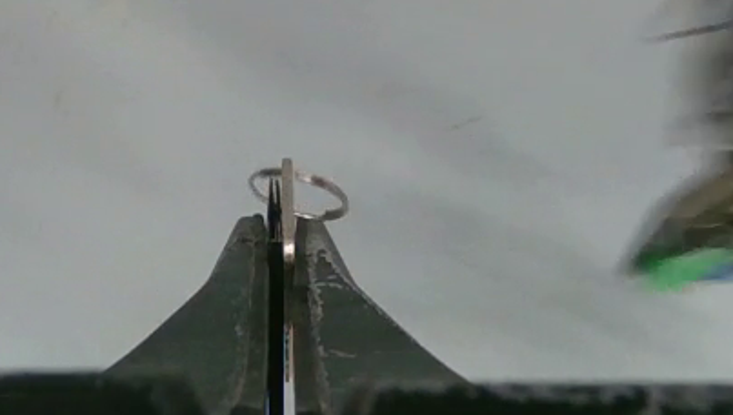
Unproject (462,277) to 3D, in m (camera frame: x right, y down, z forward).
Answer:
(0.042, 0.030, 0.358)

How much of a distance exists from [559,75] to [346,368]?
294mm

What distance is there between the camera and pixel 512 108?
356mm

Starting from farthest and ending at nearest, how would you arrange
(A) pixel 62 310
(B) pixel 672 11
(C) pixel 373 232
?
1. (A) pixel 62 310
2. (C) pixel 373 232
3. (B) pixel 672 11

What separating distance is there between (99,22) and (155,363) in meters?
0.394

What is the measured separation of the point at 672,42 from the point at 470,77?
0.086 metres

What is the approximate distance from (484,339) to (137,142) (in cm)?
20.8

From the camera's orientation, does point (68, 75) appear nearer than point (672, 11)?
No

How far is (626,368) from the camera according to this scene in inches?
13.26

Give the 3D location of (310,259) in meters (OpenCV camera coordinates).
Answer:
(-0.009, 0.007, 0.117)

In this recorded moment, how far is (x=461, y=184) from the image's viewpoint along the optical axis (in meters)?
0.361

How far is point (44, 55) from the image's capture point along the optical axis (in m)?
0.441

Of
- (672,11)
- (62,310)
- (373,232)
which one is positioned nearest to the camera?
(672,11)

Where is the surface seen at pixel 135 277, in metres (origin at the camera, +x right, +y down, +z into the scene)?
(-0.123, 0.037, 0.411)

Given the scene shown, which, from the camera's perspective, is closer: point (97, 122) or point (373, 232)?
point (373, 232)

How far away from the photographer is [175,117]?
1.344ft

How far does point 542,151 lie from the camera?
35.1 cm

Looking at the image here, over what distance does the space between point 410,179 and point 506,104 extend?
0.055 meters

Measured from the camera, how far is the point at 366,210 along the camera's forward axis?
1.228 feet

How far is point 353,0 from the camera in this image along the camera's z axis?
38.2 cm

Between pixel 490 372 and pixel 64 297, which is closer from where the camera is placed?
pixel 490 372

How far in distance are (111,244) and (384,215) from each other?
154 mm

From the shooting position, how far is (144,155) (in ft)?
1.359
